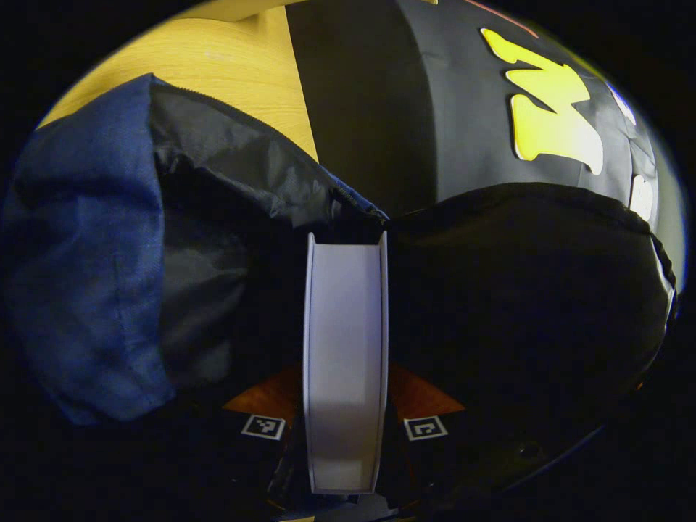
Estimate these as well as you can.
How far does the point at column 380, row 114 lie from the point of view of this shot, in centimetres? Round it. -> It's roughly 27 centimetres from the lens.
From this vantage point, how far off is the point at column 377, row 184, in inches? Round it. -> 14 inches or so.
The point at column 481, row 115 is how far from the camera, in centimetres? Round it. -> Somewhere near 24 centimetres.
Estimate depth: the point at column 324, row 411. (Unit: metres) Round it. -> Approximately 0.08 metres.
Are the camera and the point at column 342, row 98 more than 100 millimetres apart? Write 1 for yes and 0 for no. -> 1
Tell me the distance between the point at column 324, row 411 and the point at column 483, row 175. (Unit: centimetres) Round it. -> ~40 centimetres
